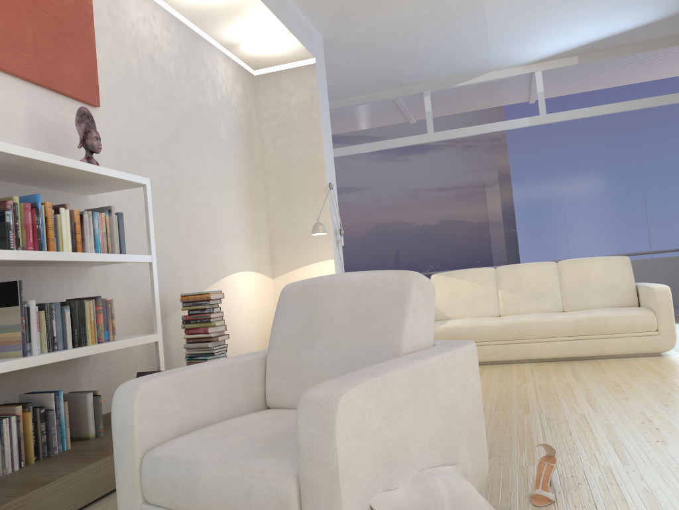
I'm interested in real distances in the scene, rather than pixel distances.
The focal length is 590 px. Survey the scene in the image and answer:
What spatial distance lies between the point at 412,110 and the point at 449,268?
5.68 m

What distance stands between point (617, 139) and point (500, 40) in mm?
2124

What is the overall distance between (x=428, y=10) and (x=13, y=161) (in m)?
4.73

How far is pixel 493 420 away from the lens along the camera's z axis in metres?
3.22

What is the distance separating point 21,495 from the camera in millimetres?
2145

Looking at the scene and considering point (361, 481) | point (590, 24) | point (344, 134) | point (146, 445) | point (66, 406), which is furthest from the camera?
point (344, 134)

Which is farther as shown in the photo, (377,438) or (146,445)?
(146,445)

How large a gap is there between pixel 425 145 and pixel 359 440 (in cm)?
1338

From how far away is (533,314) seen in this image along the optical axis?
209 inches

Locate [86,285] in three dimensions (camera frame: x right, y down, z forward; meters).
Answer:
(-1.54, 0.18, 3.58)

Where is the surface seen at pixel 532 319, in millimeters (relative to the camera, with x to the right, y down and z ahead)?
(1660, 550, 5050)

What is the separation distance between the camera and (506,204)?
26.8 ft

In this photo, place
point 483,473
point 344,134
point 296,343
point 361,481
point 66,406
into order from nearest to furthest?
point 361,481
point 483,473
point 296,343
point 66,406
point 344,134

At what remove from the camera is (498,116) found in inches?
621

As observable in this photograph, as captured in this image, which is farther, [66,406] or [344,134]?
[344,134]

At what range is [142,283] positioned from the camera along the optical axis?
13.5ft

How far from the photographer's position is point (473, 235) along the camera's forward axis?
14612mm

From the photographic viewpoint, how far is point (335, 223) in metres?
6.34

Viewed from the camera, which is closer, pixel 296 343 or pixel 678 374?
pixel 296 343

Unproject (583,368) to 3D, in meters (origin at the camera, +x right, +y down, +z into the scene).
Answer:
(1.88, 0.88, 4.53)

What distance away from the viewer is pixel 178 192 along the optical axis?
4.70 m

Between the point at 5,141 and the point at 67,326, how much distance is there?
1.08 metres

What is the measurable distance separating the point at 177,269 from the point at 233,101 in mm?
2106
